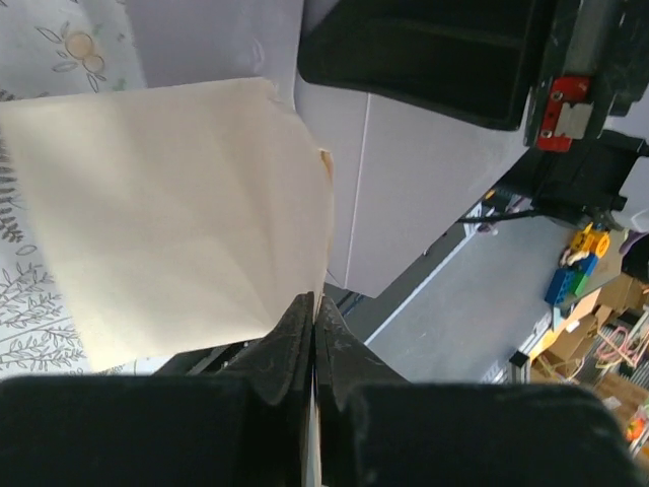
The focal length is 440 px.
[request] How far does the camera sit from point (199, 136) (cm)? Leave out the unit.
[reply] 17.3
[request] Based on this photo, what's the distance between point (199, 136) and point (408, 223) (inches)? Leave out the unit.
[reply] 3.7
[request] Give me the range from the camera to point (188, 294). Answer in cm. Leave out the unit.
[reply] 19.4
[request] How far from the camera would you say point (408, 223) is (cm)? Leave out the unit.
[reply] 19.2
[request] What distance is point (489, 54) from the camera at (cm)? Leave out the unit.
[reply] 12.1
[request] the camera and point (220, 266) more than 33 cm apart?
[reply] nope
